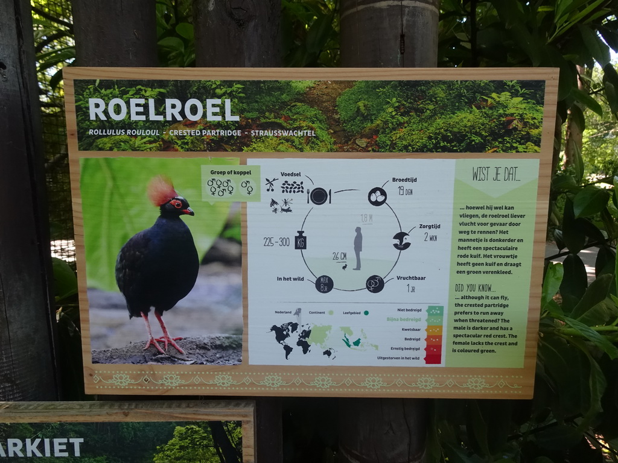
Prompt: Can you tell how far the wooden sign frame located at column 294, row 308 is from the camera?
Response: 69.9 cm.

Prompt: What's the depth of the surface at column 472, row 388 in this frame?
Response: I'd say 71.6 cm.

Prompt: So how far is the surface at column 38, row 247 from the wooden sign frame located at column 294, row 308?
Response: Roughly 36.4 cm.

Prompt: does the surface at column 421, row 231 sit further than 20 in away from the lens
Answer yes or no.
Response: Yes.

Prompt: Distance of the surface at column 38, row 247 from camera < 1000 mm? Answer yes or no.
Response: Yes.

